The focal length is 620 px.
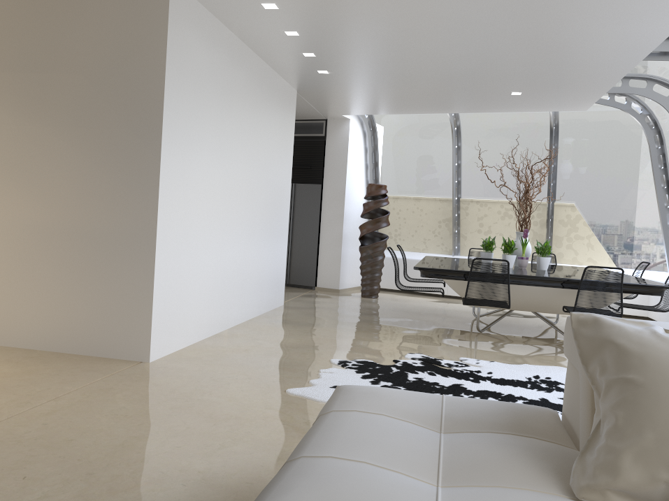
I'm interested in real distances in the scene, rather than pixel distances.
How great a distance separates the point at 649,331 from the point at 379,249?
26.5ft

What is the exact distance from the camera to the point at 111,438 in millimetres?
3103

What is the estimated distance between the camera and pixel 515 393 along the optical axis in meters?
4.47

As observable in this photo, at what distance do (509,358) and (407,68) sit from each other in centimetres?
328

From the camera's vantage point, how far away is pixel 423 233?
440 inches

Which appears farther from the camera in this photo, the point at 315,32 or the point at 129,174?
the point at 315,32

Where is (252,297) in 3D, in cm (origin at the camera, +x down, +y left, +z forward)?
(53, 94, 707)

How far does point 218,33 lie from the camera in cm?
555

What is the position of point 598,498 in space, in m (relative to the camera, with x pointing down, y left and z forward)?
(0.63, -0.67, 1.58)

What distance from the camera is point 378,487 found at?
1.55 meters

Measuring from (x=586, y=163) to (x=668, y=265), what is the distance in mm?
1978

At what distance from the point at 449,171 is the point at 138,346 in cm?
723

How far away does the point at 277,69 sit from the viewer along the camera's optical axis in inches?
284

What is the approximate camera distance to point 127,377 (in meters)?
4.25

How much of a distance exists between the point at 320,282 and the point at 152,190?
6.05 m

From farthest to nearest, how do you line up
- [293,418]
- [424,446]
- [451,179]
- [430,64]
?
1. [451,179]
2. [430,64]
3. [293,418]
4. [424,446]

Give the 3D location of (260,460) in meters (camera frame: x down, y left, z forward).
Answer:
(0.99, 0.35, 2.95)

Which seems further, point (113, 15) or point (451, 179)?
point (451, 179)

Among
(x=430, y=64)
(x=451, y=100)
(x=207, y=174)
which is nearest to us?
(x=207, y=174)

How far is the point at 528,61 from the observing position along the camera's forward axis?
6.24 metres

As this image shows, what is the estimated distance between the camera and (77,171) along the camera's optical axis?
478cm

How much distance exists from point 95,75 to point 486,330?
5.04 metres
